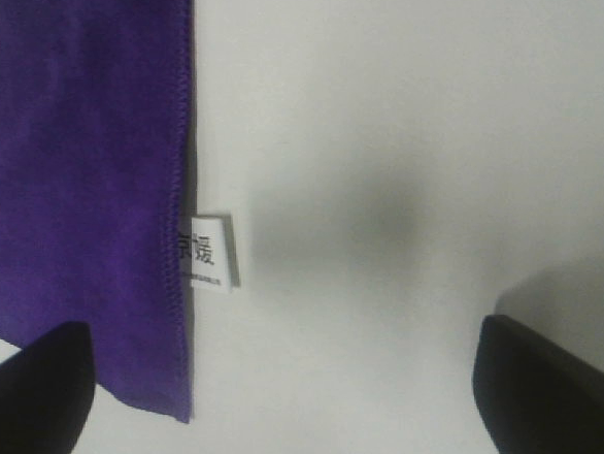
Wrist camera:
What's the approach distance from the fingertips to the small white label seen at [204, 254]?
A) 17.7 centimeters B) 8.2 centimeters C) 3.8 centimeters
C
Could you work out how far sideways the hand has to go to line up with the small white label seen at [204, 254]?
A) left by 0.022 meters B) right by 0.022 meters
A
